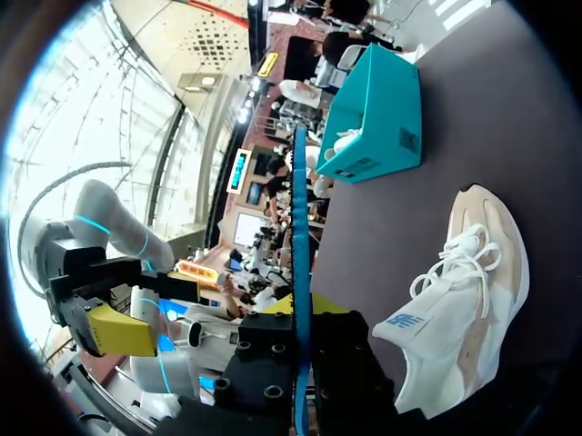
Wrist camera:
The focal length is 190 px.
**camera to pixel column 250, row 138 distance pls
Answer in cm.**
685.2 centimetres

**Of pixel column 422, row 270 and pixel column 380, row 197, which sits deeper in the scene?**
pixel column 380, row 197

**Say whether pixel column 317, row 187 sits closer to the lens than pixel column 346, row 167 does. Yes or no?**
no

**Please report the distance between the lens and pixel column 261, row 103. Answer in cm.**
625.4 centimetres

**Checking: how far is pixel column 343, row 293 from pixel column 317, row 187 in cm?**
194.0 centimetres

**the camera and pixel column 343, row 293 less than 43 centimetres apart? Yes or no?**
no

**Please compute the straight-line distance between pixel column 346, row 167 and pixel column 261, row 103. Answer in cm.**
754.2 centimetres

